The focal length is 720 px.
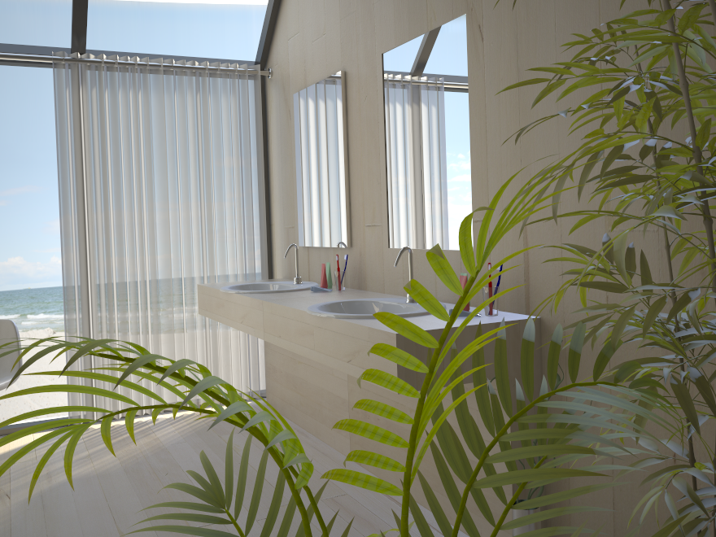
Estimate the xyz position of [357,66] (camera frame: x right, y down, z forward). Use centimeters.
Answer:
(0, -96, 338)

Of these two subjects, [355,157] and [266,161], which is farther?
[266,161]

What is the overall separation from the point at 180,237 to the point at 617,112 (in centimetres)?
337

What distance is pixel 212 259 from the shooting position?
4.36m

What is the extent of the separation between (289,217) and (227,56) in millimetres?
10773

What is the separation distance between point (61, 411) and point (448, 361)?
1.45 meters

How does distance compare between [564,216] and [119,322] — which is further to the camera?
[119,322]

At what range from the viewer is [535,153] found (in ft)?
7.50

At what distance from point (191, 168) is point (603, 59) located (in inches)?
134

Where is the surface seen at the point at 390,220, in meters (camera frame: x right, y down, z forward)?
(0.15, -0.22, 3.18)

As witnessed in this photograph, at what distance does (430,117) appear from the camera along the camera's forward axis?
9.31ft

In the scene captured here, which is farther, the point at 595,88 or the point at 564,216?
the point at 595,88

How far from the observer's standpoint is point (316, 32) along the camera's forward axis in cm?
380

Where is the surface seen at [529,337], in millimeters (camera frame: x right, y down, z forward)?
(222, 89, 936)

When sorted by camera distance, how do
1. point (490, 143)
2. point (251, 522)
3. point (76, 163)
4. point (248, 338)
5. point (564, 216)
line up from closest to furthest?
point (251, 522), point (564, 216), point (490, 143), point (76, 163), point (248, 338)

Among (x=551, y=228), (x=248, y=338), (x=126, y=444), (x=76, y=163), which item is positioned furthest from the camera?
(x=248, y=338)

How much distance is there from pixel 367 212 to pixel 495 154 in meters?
1.01

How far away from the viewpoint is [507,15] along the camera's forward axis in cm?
237

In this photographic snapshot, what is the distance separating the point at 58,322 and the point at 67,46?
17.0 ft

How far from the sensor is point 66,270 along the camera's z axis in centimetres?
402

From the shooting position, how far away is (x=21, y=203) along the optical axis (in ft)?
43.5

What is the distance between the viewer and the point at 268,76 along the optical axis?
14.7 feet

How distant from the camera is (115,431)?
4.01 meters
